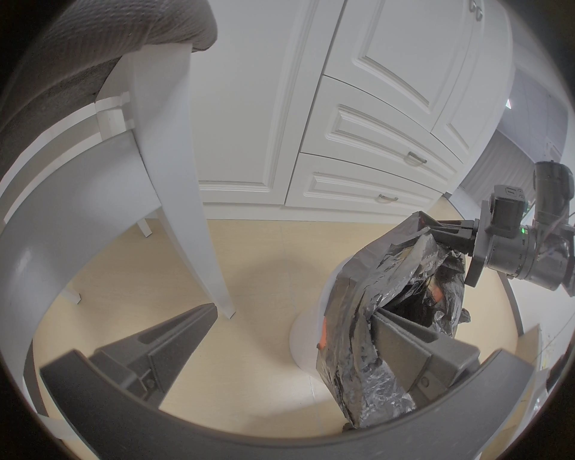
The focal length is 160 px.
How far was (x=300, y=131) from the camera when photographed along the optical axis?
315 mm

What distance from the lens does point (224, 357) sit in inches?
10.48

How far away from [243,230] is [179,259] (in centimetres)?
21.8

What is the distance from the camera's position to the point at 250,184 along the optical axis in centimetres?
40.9

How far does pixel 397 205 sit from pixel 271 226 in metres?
0.552

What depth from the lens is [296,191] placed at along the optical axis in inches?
17.82

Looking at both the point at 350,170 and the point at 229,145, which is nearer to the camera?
the point at 229,145

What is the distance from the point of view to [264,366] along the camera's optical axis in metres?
0.271

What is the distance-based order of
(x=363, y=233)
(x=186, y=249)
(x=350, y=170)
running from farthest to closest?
(x=363, y=233) → (x=350, y=170) → (x=186, y=249)

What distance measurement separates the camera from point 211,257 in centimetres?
13.3

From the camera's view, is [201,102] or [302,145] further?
[302,145]

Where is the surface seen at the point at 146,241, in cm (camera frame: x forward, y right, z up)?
(38.5, -44.0, -3.5)

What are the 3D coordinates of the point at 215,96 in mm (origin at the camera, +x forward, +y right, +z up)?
(226, -138, 260)

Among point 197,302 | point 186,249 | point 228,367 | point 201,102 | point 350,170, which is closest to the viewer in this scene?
point 186,249

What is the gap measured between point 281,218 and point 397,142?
1.458 ft

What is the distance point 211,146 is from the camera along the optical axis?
30.6 centimetres

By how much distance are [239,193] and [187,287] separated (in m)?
0.292

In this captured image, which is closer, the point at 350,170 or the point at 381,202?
the point at 350,170

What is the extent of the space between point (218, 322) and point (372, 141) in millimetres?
603

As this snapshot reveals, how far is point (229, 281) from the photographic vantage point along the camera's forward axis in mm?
383

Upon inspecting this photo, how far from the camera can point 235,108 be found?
25.4 cm

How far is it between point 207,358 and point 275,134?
0.520 m

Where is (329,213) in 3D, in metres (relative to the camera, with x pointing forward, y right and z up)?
(0.567, 0.160, 0.064)
